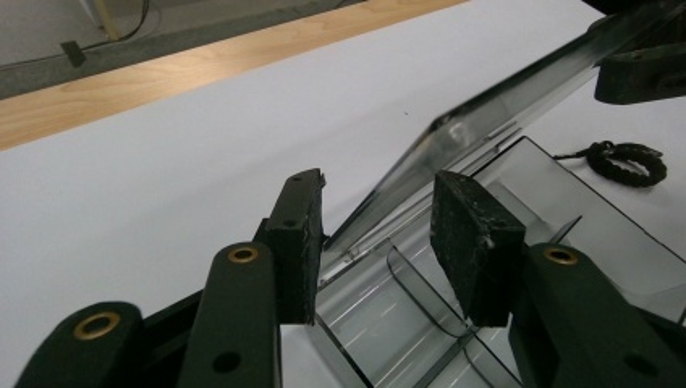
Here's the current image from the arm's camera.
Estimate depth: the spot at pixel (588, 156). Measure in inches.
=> Depth: 11.6 inches.
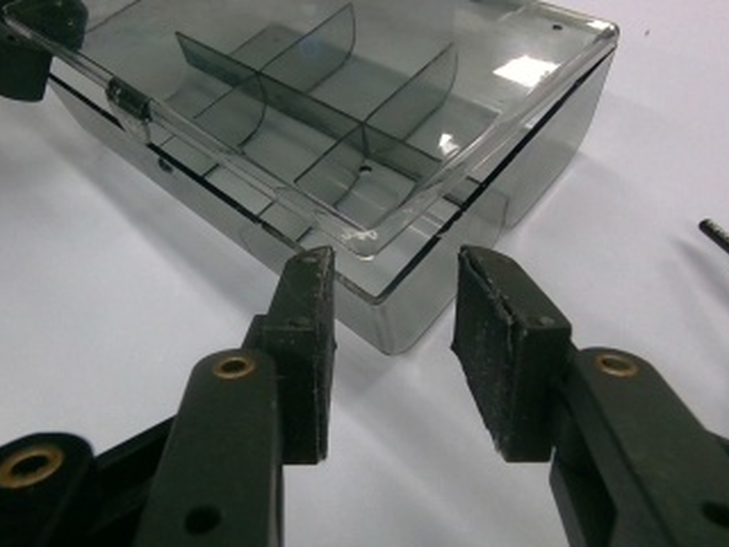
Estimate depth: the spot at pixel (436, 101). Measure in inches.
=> Depth: 8.2 inches.
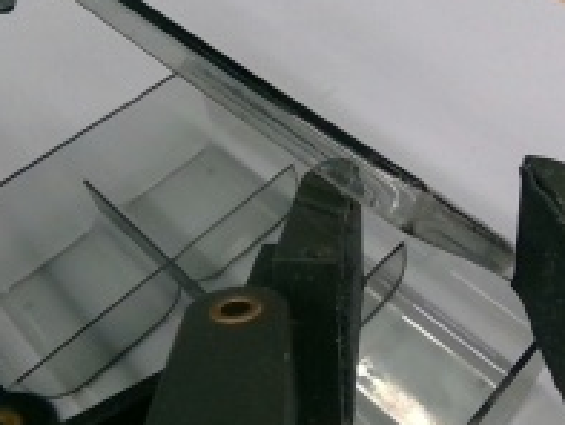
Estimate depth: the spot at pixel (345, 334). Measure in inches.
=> Depth: 3.1 inches.
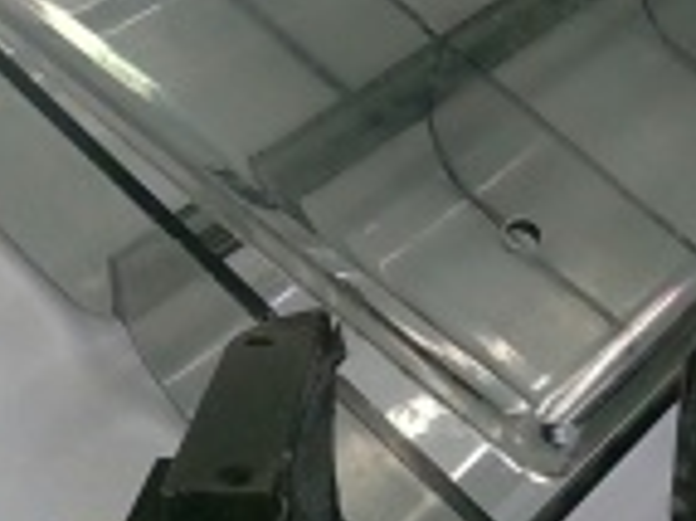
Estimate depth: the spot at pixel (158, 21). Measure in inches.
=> Depth: 6.9 inches.
